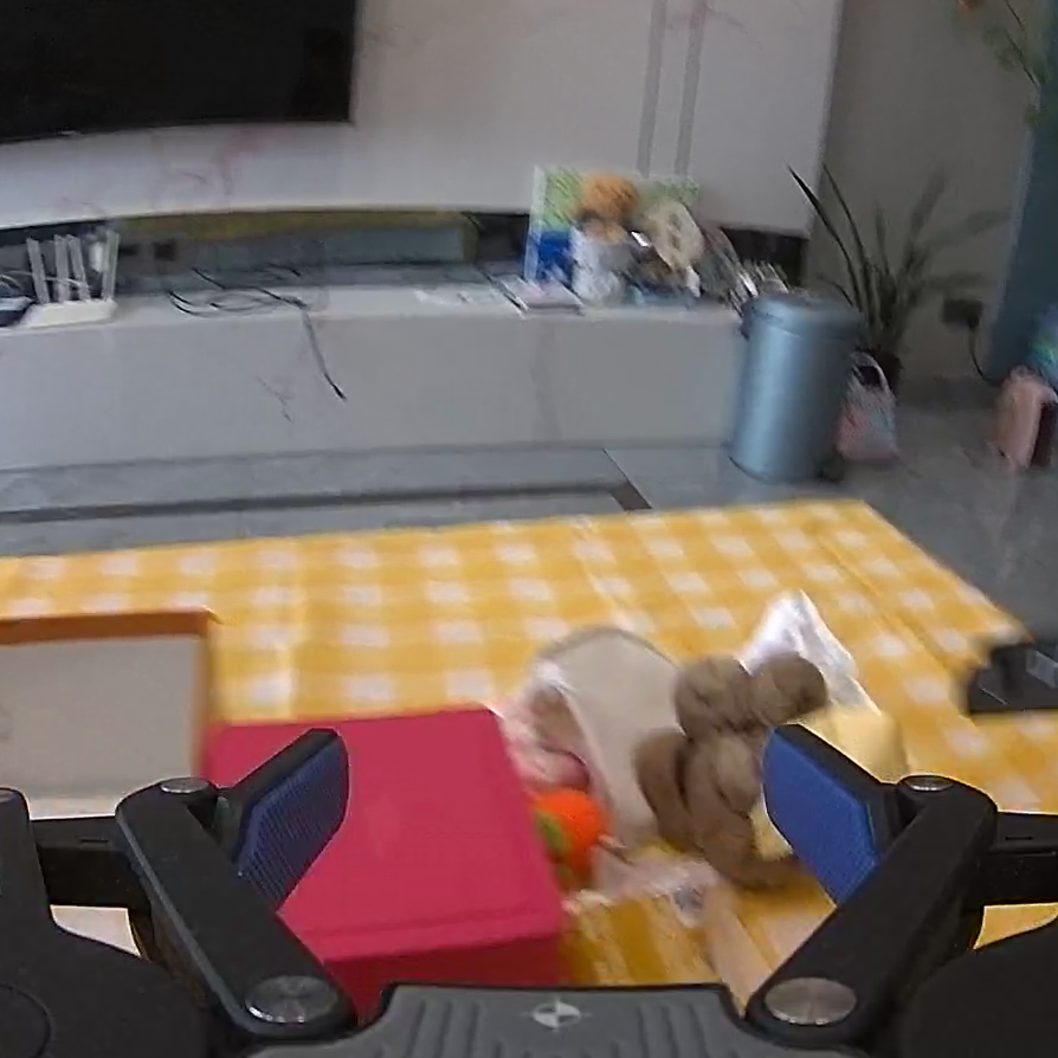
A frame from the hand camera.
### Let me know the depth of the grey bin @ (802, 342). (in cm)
Roughly 172.3 centimetres.

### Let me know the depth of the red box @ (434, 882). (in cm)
Roughly 26.3 centimetres.

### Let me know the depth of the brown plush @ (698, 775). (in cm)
Roughly 42.3 centimetres.

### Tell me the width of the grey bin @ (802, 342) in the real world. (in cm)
Looks like 22.3 centimetres.

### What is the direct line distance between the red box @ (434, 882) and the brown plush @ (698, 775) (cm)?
roughly 19.4 centimetres

